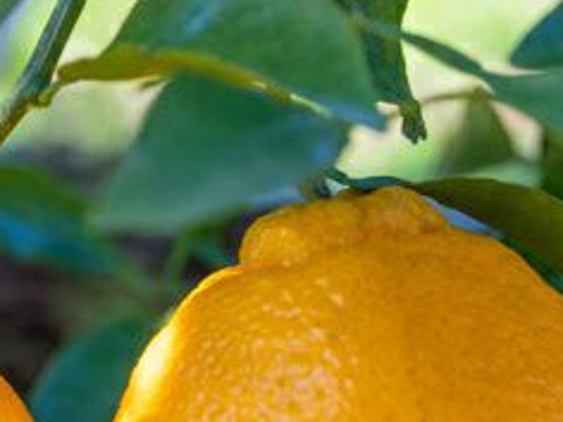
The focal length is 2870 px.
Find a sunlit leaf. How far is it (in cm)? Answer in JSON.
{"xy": [242, 36], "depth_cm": 45.3}
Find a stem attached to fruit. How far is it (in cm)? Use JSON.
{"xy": [8, 108], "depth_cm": 51.7}
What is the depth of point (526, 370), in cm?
52.1
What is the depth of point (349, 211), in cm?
54.5
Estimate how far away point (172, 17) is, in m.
0.466
